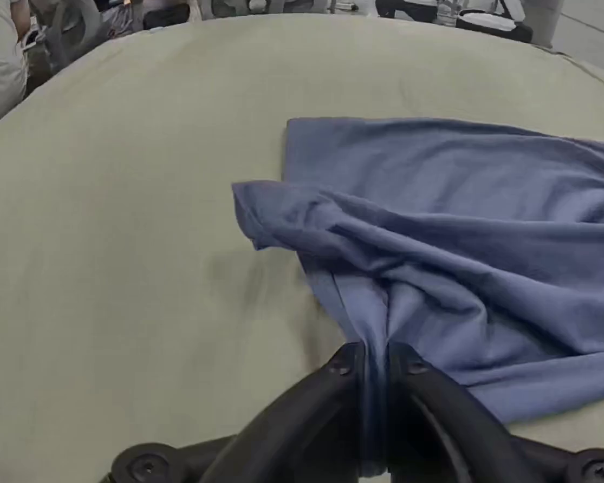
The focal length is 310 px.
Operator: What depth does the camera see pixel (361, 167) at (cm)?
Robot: Approximately 22.5 centimetres.
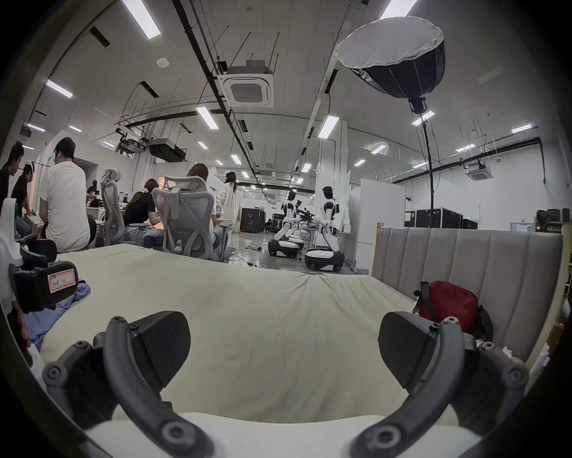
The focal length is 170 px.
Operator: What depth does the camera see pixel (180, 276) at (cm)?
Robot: Approximately 68.1 centimetres.
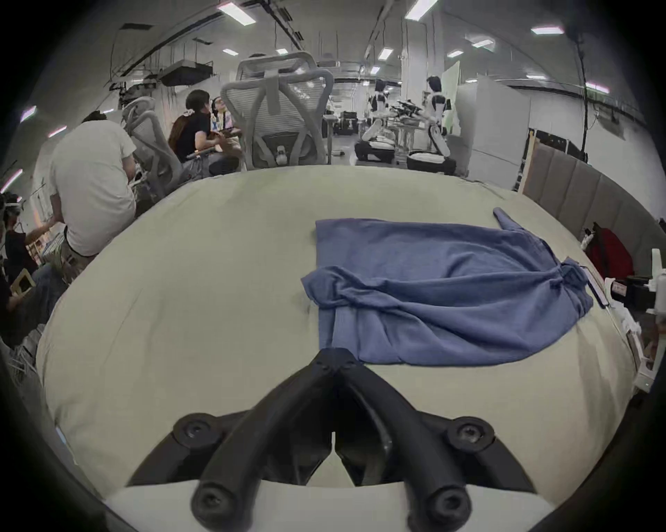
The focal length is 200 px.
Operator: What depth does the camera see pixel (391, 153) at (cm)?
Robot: Approximately 295.9 centimetres.
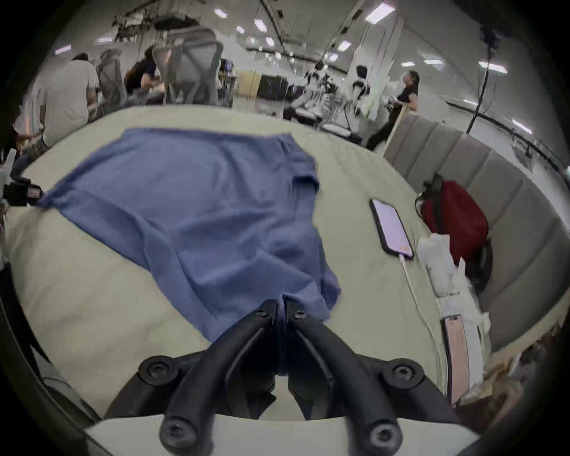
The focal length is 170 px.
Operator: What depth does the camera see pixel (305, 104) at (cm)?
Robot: Approximately 292.2 centimetres.
